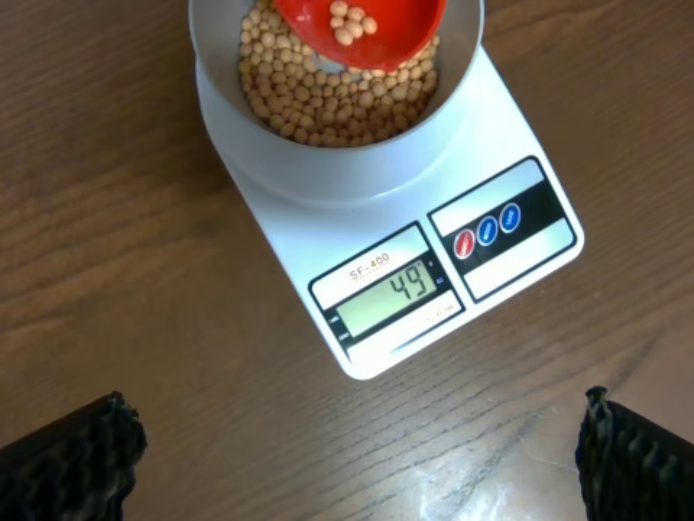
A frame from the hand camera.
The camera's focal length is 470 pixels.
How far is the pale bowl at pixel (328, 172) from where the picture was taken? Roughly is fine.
Around 212 mm.
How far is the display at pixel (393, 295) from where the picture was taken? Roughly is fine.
Around 249 mm.
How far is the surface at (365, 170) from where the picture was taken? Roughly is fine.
Around 216 mm.
